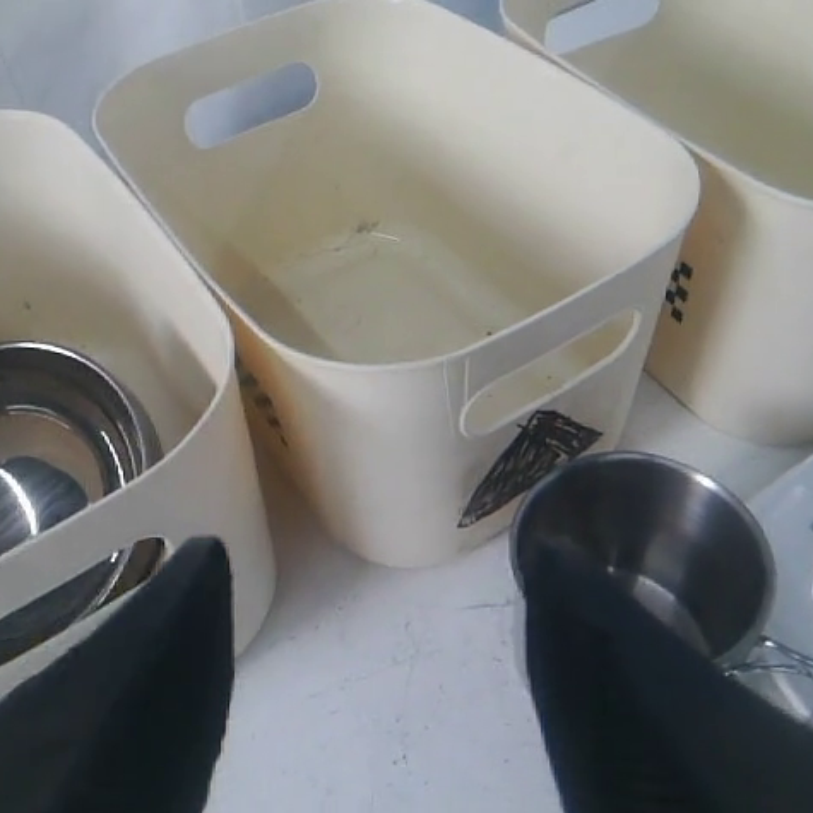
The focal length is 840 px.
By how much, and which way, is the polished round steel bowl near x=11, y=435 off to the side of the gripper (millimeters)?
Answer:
139 mm left.
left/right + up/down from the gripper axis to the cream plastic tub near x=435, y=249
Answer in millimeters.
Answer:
38 mm right and 36 mm down.
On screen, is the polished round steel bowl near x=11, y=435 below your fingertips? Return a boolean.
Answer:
False.
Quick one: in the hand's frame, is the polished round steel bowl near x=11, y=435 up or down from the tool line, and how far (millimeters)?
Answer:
64 mm down.
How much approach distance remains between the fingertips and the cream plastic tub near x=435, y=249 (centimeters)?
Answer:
40.0 cm.
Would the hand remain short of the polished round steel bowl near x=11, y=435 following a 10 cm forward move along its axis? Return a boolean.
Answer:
True
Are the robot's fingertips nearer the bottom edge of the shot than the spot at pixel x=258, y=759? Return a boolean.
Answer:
False.
